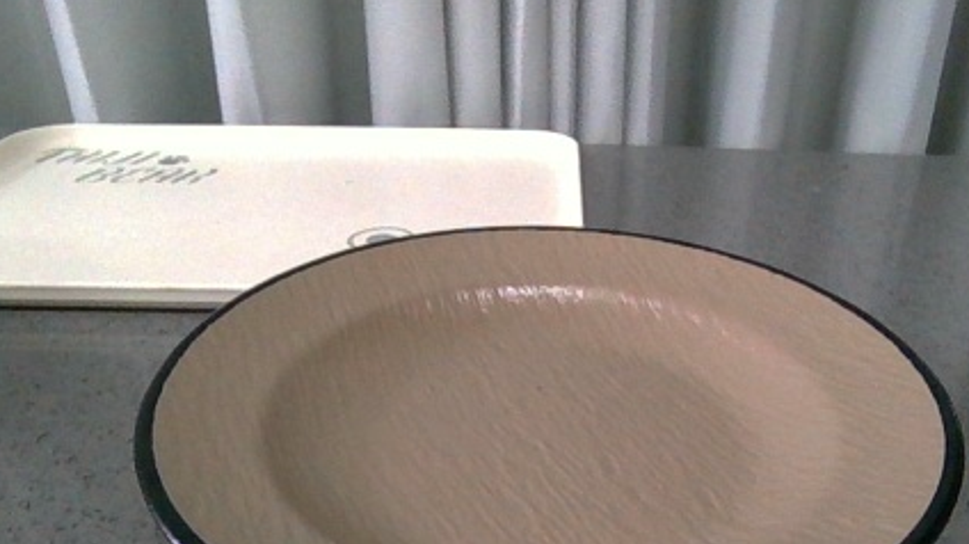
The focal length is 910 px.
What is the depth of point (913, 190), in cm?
57.5
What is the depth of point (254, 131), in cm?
63.5
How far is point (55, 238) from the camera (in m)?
0.48
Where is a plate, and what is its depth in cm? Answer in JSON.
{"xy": [494, 451], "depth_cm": 28.7}
